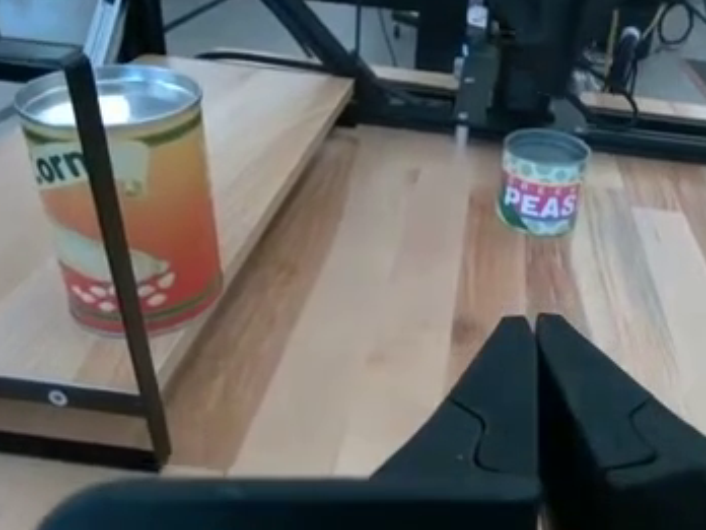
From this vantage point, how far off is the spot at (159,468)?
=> 0.300m.
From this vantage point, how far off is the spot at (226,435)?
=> 0.318m.
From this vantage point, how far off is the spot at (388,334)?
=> 0.376m.
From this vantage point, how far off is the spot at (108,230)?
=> 0.232m.
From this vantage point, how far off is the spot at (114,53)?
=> 0.592m.
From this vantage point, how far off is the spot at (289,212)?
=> 0.489m.
